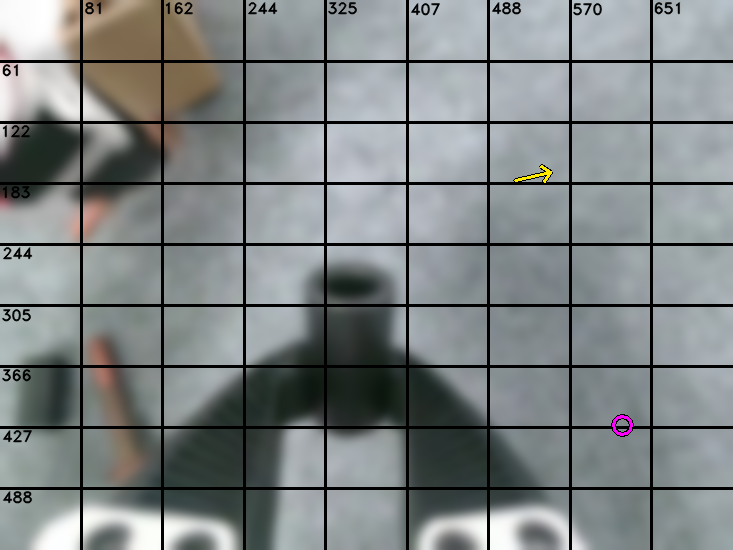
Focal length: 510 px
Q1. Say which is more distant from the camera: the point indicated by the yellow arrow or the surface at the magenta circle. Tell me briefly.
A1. Probably the point indicated by the yellow arrow.

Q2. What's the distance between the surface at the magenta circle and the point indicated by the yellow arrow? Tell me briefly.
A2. That's roughly 115 mm.

